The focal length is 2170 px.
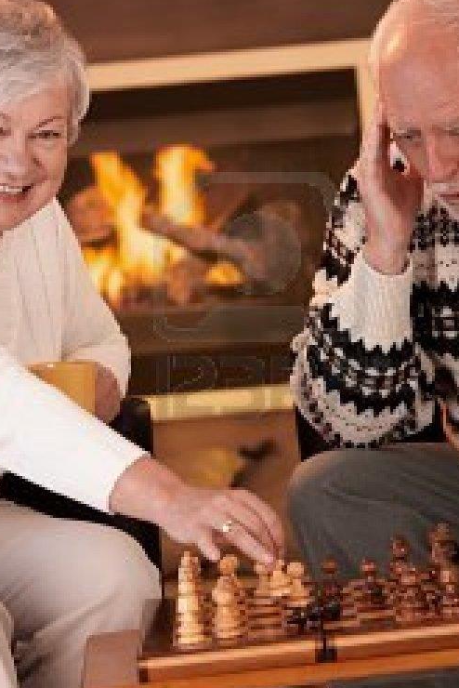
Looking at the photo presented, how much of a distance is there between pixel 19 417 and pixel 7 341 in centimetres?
41

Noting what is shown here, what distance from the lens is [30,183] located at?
2.58 meters

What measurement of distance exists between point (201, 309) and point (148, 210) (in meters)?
0.25

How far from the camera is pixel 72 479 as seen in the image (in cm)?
228

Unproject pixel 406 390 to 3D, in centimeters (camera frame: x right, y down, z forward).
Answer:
(22, 6, 271)

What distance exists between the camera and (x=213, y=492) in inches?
85.5

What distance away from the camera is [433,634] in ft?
6.53

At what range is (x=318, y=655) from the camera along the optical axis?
2.00 metres

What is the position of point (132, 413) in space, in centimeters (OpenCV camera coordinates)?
(-13, 9, 288)

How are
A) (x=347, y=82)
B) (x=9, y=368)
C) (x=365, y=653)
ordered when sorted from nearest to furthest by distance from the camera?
1. (x=365, y=653)
2. (x=9, y=368)
3. (x=347, y=82)

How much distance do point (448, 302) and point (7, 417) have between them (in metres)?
0.65

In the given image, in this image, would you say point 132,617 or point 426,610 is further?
point 132,617

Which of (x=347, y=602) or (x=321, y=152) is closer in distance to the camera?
(x=347, y=602)

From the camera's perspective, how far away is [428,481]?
269 centimetres

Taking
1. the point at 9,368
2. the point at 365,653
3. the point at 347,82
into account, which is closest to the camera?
the point at 365,653

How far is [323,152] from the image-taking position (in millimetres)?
4785

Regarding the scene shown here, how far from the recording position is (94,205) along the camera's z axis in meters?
4.87

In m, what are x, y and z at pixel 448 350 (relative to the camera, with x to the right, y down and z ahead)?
(0.27, 0.01, 2.72)

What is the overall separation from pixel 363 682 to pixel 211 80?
3.00 meters

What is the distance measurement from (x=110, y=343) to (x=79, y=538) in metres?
0.50

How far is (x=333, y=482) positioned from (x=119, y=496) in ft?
1.44

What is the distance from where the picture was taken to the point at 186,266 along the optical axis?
488 centimetres

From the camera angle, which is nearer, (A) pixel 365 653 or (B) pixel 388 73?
(A) pixel 365 653
